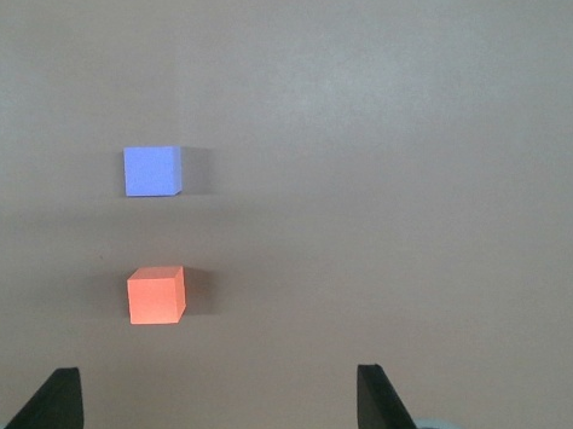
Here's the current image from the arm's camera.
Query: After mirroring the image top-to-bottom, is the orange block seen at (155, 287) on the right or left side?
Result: left
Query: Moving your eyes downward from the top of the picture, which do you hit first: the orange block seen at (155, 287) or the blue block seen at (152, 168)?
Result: the blue block
